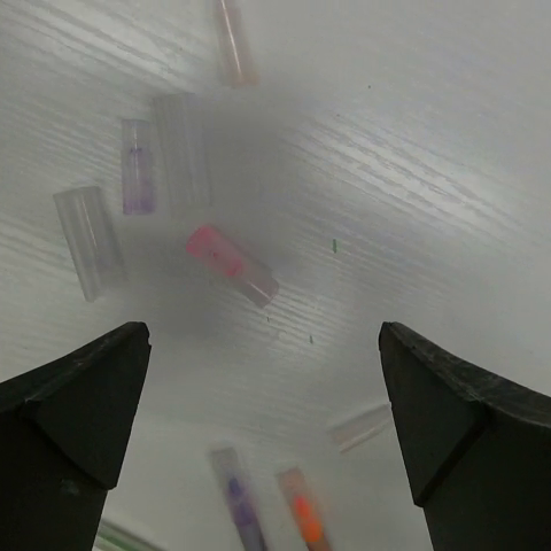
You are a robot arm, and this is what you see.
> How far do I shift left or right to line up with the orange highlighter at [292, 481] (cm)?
right 1.1 centimeters
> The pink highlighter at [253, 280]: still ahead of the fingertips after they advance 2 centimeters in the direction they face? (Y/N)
Y
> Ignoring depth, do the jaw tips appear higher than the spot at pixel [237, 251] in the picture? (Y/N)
N
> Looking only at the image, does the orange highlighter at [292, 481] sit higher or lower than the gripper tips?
lower
